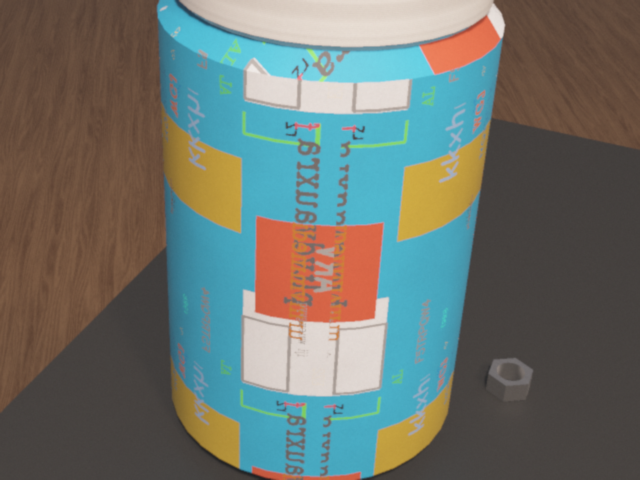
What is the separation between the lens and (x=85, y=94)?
1.600m

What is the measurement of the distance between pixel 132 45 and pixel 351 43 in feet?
5.187

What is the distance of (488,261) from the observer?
1.338ft

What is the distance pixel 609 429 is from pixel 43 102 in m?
1.357

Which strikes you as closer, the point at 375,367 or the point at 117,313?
the point at 375,367

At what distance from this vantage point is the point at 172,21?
25.4 cm

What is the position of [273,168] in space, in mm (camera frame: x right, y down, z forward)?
(-11, -16, 248)

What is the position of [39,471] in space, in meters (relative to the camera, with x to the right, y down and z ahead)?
(-0.079, 0.066, 0.307)

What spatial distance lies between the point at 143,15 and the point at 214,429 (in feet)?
5.416

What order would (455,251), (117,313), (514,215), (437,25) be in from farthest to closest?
(514,215) > (117,313) > (455,251) > (437,25)

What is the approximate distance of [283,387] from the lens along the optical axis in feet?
0.925

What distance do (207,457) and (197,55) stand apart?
0.415 feet

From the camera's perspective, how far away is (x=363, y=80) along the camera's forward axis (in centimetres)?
23.5

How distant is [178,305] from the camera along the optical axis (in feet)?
0.967

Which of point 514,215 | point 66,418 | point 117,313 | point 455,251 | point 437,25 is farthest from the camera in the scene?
point 514,215

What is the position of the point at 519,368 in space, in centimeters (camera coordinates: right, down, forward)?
(6.4, 4.1, 34.6)

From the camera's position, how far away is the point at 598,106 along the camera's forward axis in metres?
1.646

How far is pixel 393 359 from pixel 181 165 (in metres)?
0.074

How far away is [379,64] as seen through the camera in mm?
236

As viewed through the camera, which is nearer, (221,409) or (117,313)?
(221,409)

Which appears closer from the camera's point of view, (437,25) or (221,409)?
(437,25)

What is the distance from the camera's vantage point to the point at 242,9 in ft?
0.769

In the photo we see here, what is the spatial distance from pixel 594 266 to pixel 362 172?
0.188 m
